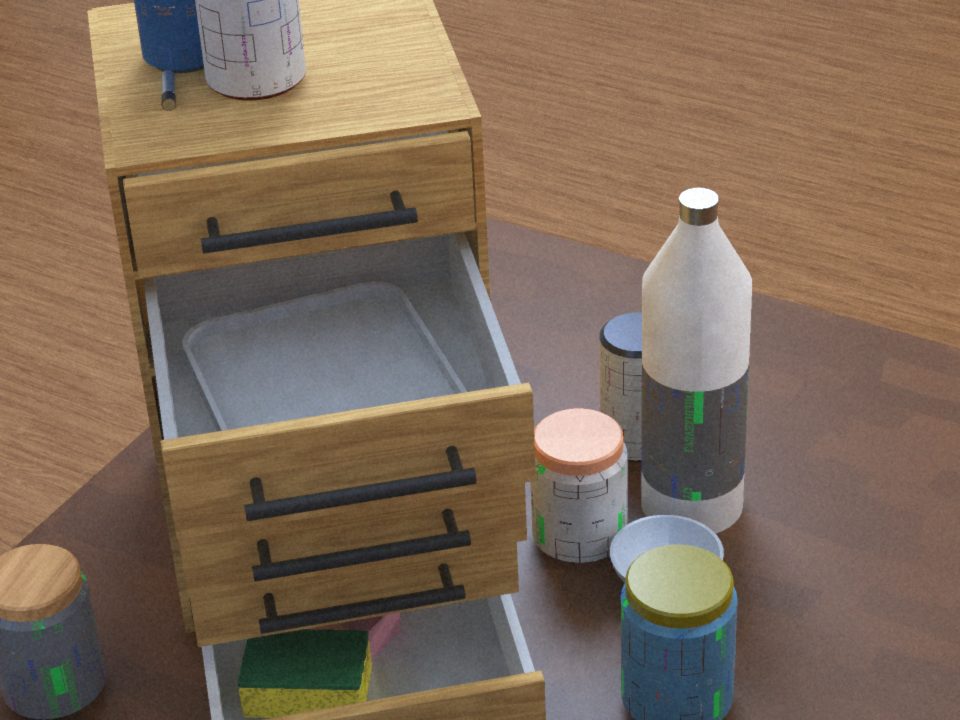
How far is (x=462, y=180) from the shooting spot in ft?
4.885

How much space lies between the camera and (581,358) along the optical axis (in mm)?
1982

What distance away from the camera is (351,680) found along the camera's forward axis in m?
1.578

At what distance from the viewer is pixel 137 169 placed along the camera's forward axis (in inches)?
56.88

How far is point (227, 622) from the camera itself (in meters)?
1.539

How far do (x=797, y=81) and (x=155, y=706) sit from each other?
2.707m

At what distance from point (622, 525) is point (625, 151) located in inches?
86.64

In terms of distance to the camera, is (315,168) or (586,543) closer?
(315,168)

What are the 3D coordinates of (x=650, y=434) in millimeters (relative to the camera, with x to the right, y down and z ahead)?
(142, 62, 1730)

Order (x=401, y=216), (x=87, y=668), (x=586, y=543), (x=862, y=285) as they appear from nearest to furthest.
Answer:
(x=401, y=216)
(x=87, y=668)
(x=586, y=543)
(x=862, y=285)

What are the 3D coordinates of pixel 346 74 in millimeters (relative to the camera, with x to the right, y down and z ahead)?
(-99, -211, 1536)

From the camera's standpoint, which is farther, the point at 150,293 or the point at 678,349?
the point at 678,349

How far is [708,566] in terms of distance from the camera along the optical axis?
61.05 inches

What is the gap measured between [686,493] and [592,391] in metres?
0.225

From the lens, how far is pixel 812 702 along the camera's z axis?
5.270ft

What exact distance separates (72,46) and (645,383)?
2863 millimetres

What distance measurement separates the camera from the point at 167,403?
140.1cm
